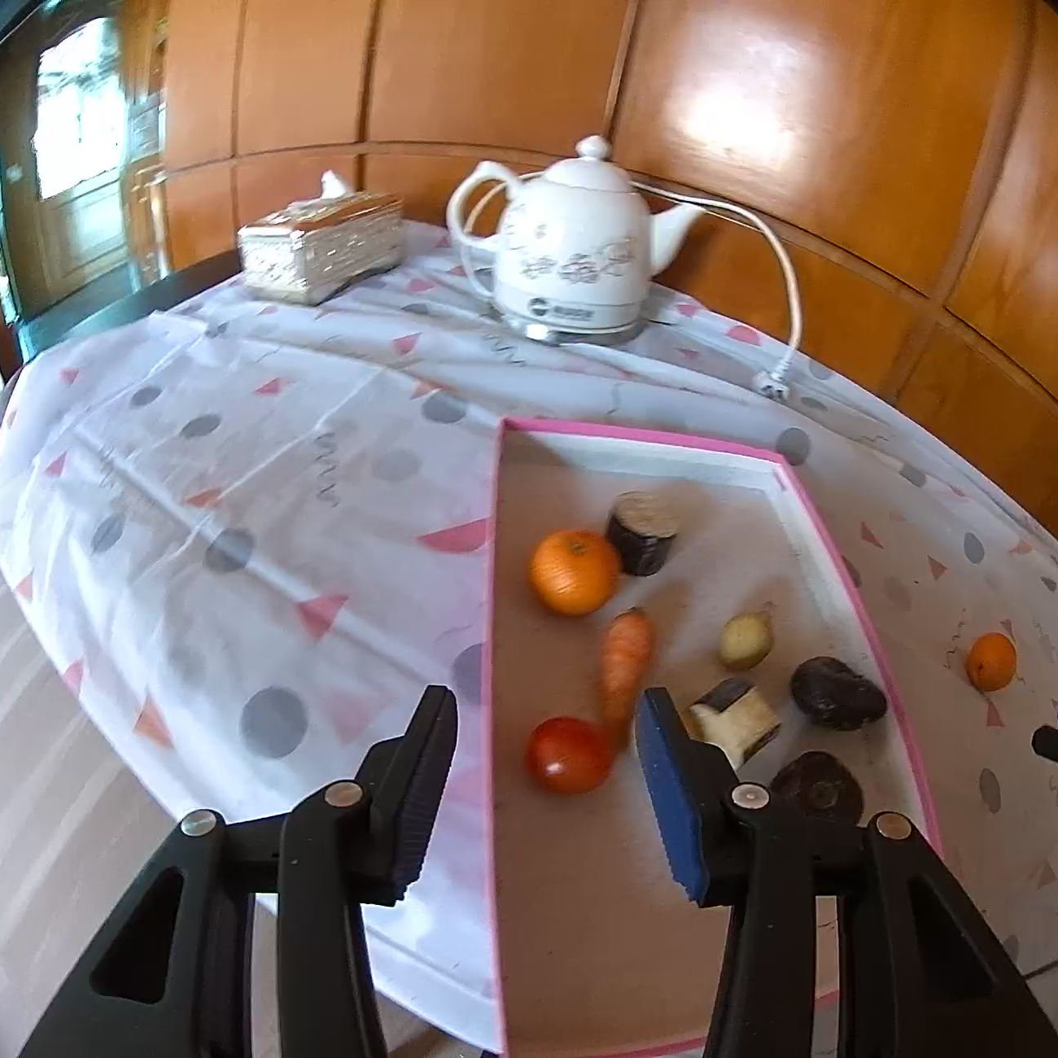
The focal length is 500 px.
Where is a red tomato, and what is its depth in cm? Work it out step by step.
Pixel: (568, 754)
Endpoints: (526, 747), (610, 764)
Apparent size = √((610 - 526)² + (764 - 747)²) = 86 px
Actual size ≈ 3.0 cm
Depth = focal length × actual size / apparent size = 500 × 3.0 / 86 = 17.4 cm
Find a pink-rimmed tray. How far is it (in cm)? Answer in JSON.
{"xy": [609, 964], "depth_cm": 13.5}
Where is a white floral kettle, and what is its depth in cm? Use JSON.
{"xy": [577, 247], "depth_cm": 35.9}
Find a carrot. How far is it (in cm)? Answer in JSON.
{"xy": [631, 637], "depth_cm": 20.5}
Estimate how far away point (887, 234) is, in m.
0.330
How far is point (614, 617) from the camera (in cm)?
23.5
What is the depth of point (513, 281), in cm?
40.1
